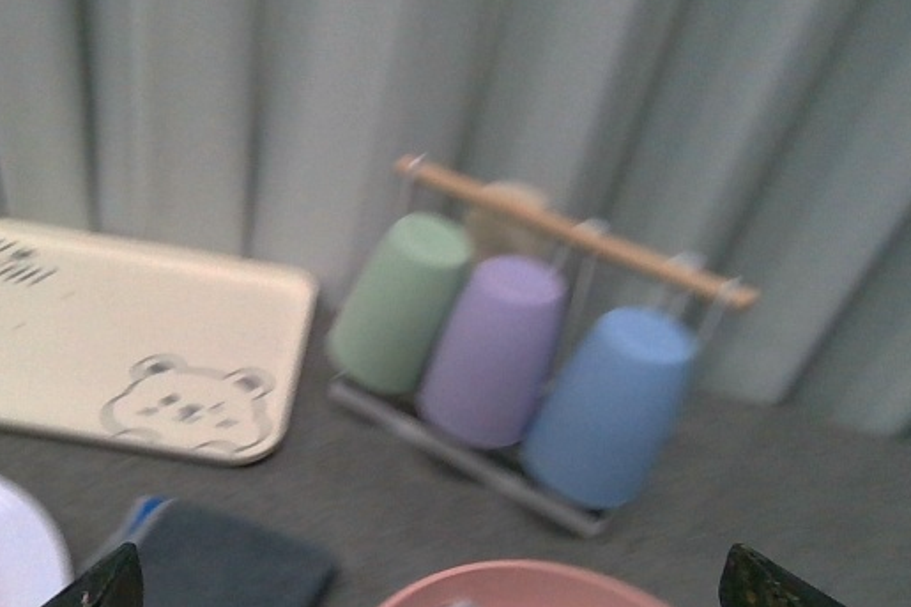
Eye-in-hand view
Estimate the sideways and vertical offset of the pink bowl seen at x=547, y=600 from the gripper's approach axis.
right by 3.2 inches, down by 6.9 inches
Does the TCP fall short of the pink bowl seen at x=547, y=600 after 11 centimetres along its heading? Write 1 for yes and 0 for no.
1
